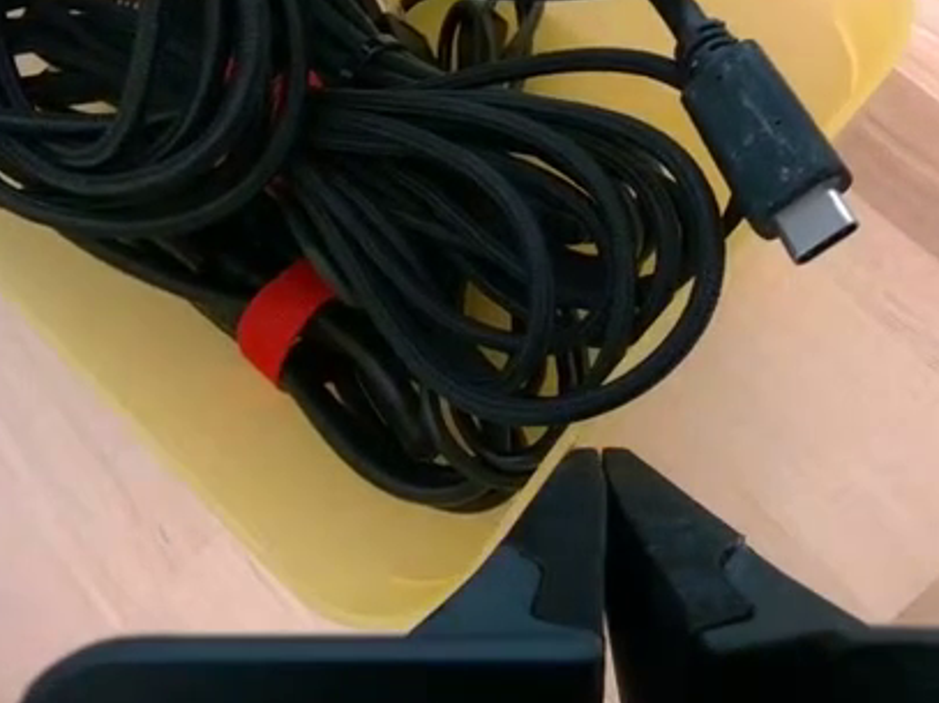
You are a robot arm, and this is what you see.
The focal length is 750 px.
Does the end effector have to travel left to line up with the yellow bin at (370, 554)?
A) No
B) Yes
B) Yes
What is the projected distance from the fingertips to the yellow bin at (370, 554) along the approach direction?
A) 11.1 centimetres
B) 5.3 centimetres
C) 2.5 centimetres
B) 5.3 centimetres
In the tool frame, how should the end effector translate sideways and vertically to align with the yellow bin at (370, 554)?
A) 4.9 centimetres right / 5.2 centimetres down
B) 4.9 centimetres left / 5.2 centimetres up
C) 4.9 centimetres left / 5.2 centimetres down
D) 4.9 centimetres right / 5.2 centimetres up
C) 4.9 centimetres left / 5.2 centimetres down
